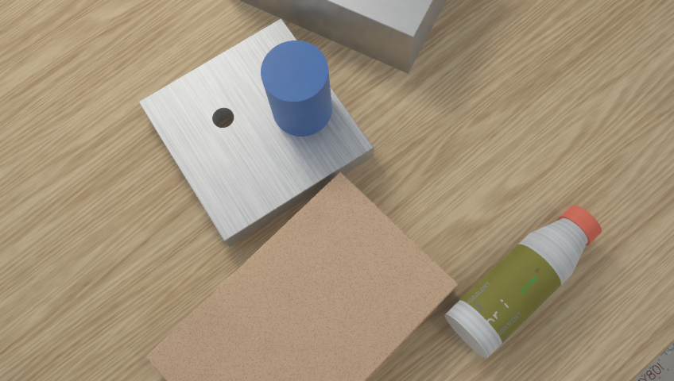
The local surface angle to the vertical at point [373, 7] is 90°.
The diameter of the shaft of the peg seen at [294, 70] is 1.9 inches.
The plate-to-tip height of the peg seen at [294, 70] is 2.7 inches.
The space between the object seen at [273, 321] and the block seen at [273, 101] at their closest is 0.2 inches.
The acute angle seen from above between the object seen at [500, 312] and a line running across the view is 42°.
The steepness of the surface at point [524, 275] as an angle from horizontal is 6°.
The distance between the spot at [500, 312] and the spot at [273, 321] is 6.4 inches.
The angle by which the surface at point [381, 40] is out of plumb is 0°.
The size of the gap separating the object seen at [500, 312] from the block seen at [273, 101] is 5.2 inches.
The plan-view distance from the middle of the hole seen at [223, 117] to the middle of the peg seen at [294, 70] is 2.6 inches.
